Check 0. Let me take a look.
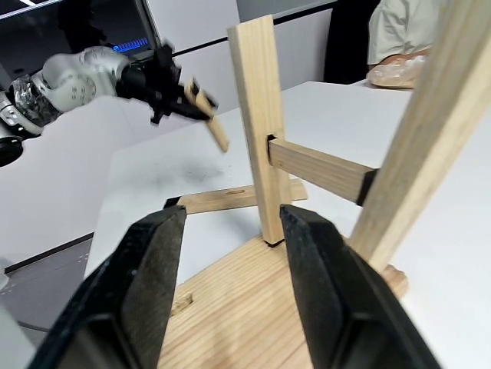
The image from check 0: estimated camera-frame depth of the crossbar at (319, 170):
16.9 cm
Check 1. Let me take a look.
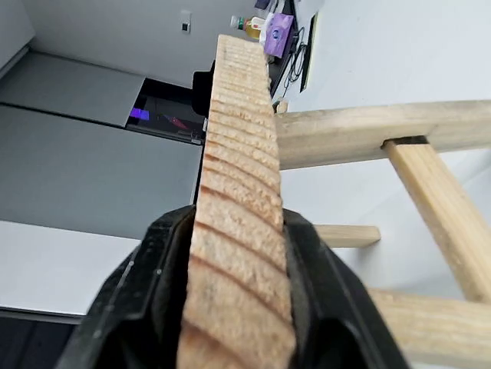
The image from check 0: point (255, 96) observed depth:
19.0 cm
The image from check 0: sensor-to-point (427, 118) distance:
9.7 cm
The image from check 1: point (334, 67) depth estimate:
46.0 cm
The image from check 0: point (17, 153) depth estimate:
34.1 cm
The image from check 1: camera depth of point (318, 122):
11.2 cm
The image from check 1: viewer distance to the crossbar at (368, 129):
11.5 cm
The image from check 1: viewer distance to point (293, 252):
6.2 cm
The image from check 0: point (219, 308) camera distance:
21.1 cm
